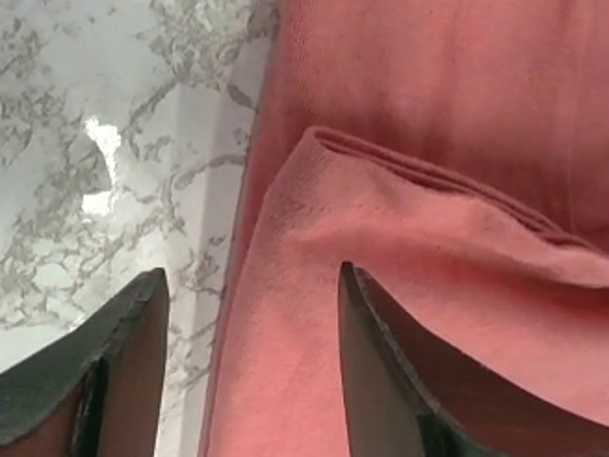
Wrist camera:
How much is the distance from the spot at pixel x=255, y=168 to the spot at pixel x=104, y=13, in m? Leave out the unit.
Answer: 0.049
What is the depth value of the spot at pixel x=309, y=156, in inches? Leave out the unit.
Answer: 6.2
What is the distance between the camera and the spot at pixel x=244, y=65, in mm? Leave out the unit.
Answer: 158
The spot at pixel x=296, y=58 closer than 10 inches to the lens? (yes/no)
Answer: yes
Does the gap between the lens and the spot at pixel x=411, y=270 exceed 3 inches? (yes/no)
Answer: yes
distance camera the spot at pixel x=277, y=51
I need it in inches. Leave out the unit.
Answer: 6.1
